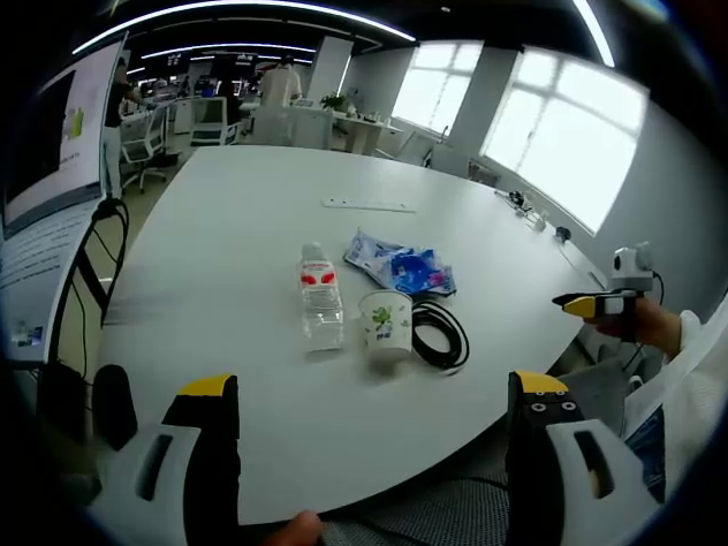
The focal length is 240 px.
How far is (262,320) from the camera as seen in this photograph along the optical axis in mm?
299

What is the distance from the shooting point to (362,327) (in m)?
0.34

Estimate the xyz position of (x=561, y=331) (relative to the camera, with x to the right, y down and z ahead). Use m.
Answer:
(0.508, 0.153, 0.461)

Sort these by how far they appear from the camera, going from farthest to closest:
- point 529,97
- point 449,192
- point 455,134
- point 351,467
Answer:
1. point 455,134
2. point 529,97
3. point 449,192
4. point 351,467

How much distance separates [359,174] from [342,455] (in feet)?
2.85

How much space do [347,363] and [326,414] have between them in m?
0.07

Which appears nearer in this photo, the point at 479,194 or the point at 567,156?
the point at 479,194

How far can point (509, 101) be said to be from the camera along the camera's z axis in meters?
2.00

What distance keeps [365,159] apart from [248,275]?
0.93m

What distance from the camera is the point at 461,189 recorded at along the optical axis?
1.18m

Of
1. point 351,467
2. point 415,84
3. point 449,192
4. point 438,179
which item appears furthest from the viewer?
point 415,84

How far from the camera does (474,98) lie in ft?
7.78

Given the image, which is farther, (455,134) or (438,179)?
(455,134)

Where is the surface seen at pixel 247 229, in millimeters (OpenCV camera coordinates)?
(-231, -84, 436)

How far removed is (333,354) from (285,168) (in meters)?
0.67

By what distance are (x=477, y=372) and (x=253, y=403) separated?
31.0 cm

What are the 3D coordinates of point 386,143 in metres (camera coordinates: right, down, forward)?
(0.328, -1.976, 3.329)

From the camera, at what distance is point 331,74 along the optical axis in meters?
4.35

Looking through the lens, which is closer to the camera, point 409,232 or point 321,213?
point 321,213

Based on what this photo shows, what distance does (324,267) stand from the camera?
32.8cm

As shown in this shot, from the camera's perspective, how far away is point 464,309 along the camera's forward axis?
1.401 feet

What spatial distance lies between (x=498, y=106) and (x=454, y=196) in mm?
2332

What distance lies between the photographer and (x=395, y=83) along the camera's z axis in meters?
3.83
